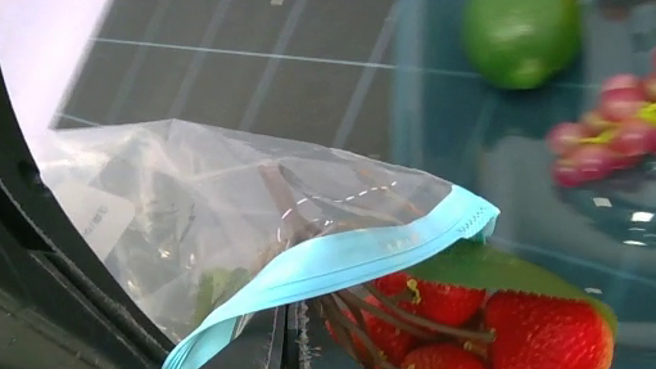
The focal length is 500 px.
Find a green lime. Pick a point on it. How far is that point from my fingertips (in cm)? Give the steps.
Where the fingertips would meet: pixel (286, 312), depth: about 14.9 cm
Green lime: pixel (523, 19), depth: about 28.5 cm
Ahead = object depth - fingertip depth = 28.5 - 14.9 = 13.6 cm
Right of the fingertips: about 13.3 cm
Down from the fingertips: about -15.0 cm
Straight-line distance = sqrt(ahead^2 + right^2 + down^2) = sqrt(13.6^2 + 13.3^2 + (-15.0)^2) = 24.2 cm
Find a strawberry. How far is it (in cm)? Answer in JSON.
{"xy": [552, 347], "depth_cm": 16.3}
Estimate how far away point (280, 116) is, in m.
0.441
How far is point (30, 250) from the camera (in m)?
0.104
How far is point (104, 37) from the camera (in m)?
0.640
